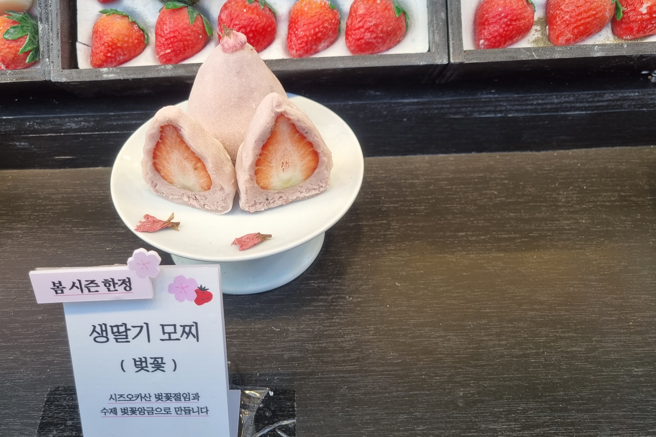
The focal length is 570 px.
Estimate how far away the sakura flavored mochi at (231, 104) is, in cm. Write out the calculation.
Edges: (226, 29), (233, 163)
Physical size ≈ 8.1 cm
Size in the image = √((233 − 226)² + (163 − 29)²) = 134 px
Depth = focal length × physical size ÷ size in the image = 570 × 8.1 ÷ 134 = 34.5 cm
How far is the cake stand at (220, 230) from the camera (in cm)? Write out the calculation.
Edges: (110, 181), (362, 181)
Physical size ≈ 16.4 cm
Size in the image = 362 − 110 = 252 px
Depth = focal length × physical size ÷ size in the image = 570 × 16.4 ÷ 252 = 37.1 cm
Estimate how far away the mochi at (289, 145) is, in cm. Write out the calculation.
Edges: (273, 92), (273, 207)
Physical size ≈ 6.5 cm
Size in the image = 207 − 92 = 115 px
Depth = focal length × physical size ÷ size in the image = 570 × 6.5 ÷ 115 = 32.2 cm
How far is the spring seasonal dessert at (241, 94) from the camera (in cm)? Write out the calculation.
Edges: (225, 29), (233, 163)
Physical size ≈ 8.1 cm
Size in the image = √((233 − 225)² + (163 − 29)²) = 134 px
Depth = focal length × physical size ÷ size in the image = 570 × 8.1 ÷ 134 = 34.5 cm
